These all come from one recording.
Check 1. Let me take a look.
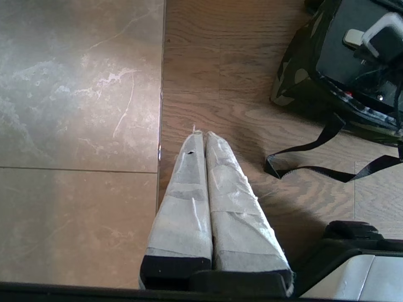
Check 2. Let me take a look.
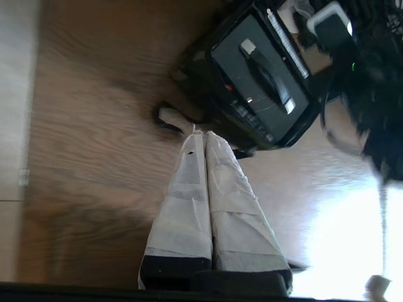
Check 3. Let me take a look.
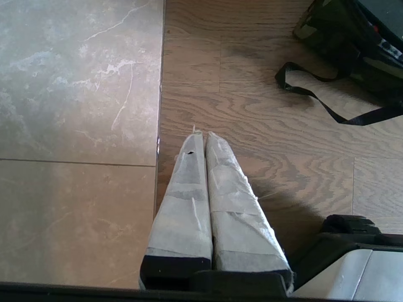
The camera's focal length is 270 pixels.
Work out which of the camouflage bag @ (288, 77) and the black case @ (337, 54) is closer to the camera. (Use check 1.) The black case
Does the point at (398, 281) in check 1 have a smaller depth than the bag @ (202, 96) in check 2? Yep
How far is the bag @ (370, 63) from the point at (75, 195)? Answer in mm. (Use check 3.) 641 millimeters
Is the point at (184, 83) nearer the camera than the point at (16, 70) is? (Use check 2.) Nope
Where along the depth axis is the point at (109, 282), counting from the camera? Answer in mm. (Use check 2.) 583 millimeters
